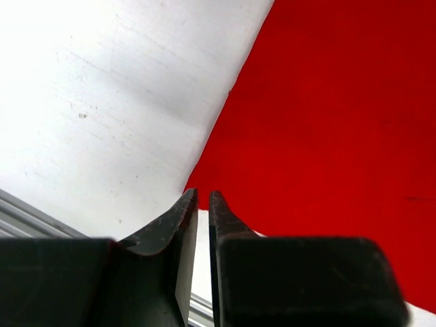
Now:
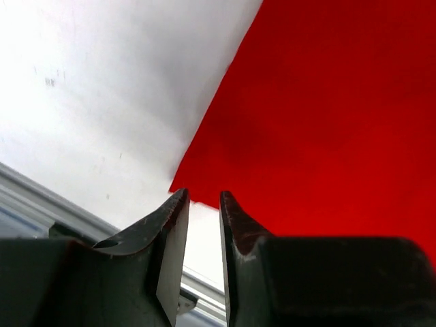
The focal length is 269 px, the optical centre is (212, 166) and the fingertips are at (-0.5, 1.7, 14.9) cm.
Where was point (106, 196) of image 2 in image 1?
[119, 220]
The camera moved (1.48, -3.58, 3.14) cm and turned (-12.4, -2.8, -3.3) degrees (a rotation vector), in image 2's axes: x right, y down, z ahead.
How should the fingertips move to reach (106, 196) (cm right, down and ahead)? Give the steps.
Match in image 1: (119, 220)
Lens distortion: small
With the camera's turn undone = (119, 220) rotated by (12.4, 2.8, 3.3) degrees = (134, 156)
Parallax in y = 156 - 196 = -40 px
Pixels from centre = 156 - 166 = -10 px
Depth = (focal length * move down - pixels from centre * move ahead) / parallax = (269 * (-3.58) - (-10) * 3.14) / (-40) = (-963.02 - (-31.4)) / (-40) = -931.62 / (-40) = 23.3 cm
Right of the camera: about -9.3 cm
Down from the camera: about 2.7 cm
From the fingertips = (right, down, depth) - fingertips = (-9.3, 2.7, 23.3) - (-0.5, 1.7, 14.9) = (-8.8, 1.0, 8.4) cm
Between the fingers? no
